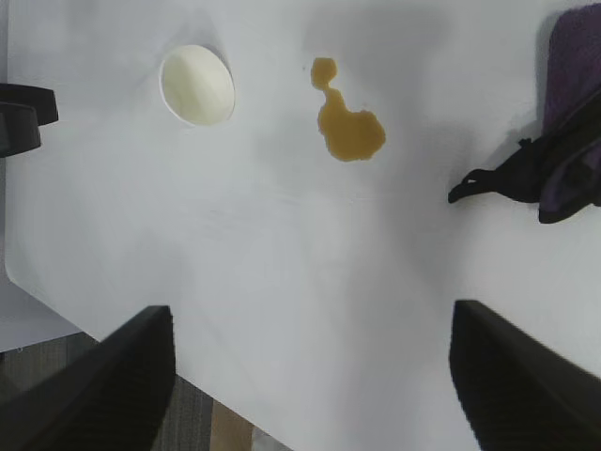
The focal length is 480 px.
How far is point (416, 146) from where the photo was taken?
1.085ft

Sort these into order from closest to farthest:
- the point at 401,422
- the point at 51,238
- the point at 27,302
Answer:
the point at 401,422, the point at 51,238, the point at 27,302

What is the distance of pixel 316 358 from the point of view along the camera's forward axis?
386mm

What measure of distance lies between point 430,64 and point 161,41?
11.31 inches

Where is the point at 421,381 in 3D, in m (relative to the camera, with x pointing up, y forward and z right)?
(-0.115, 0.335, 0.081)

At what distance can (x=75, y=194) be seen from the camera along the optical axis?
1.938 ft

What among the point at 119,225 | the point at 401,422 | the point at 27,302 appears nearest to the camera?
the point at 401,422

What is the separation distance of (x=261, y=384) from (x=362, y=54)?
11.25 inches

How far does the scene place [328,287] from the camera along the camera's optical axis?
0.38m

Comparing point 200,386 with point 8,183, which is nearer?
point 200,386

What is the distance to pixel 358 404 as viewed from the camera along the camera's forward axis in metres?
0.36

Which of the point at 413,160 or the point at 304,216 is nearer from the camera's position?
the point at 413,160

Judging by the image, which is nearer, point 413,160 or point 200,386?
point 413,160

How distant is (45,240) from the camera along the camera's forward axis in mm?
639

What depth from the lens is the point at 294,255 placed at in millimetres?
396

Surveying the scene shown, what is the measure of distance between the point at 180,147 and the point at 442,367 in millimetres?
310

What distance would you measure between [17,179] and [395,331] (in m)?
0.59

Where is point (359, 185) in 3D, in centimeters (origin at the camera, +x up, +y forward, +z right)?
(2.2, 35.8, 4.1)

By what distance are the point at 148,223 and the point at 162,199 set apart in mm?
34

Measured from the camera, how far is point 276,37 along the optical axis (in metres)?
0.40

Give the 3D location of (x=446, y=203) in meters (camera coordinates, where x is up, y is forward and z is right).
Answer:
(0.007, 0.320, 0.095)

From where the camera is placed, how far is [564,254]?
281 mm

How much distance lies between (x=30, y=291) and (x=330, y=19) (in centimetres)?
55.6
